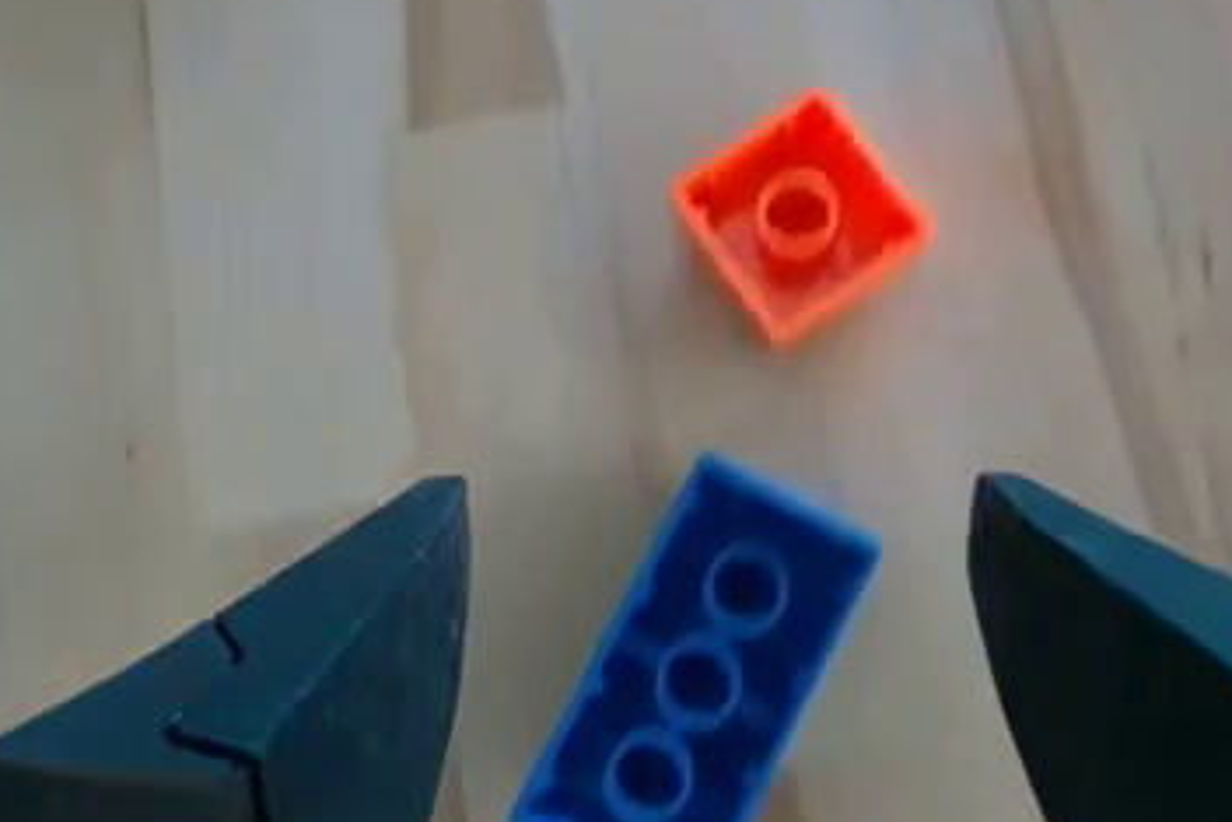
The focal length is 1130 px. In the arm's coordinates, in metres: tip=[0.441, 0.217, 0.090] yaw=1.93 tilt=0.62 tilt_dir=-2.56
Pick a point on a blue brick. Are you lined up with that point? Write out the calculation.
Blue brick: pixel (705, 687)
Where the gripper would land, going straight down: (762, 554)
Error right in the picture: about -0.010 m
Error up in the picture: about -0.020 m
Picture right, in the arm's axes = (cos(yaw), sin(yaw)) = (cos(1.93), sin(1.93)) = (-0.352, 0.936)
Picture up, in the arm's axes = (-sin(yaw), cos(yaw)) = (-0.936, -0.352)
Move = error right * picture right + error up * picture up = -0.010 * (-0.352, 0.936) + (-0.020) * (-0.936, -0.352) = (0.022, -0.002) m
Target = tip + move = (0.441, 0.217) + (0.022, -0.002) = (0.463, 0.215) m
Length of the move = sqrt(0.022^2 + (-0.002)^2) = 0.022 m
Lined up (within 0.02 m)? 0.022 >= 0.02, so no
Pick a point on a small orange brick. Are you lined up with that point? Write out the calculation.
Small orange brick: pixel (803, 218)
Where the gripper would land, going straight down: (762, 554)
Error right in the picture: about 0.008 m
Error up in the picture: about 0.056 m
Picture right, in the arm's axes = (cos(yaw), sin(yaw)) = (cos(1.93), sin(1.93)) = (-0.352, 0.936)
Picture up, in the arm's axes = (-sin(yaw), cos(yaw)) = (-0.936, -0.352)
Move = error right * picture right + error up * picture up = 0.008 * (-0.352, 0.936) + 0.056 * (-0.936, -0.352) = (-0.055, -0.012) m
Target = tip + move = (0.441, 0.217) + (-0.055, -0.012) = (0.386, 0.205) m
Length of the move = sqrt((-0.055)^2 + (-0.012)^2) = 0.056 m
Lined up (within 0.02 m)? 0.056 >= 0.02, so no
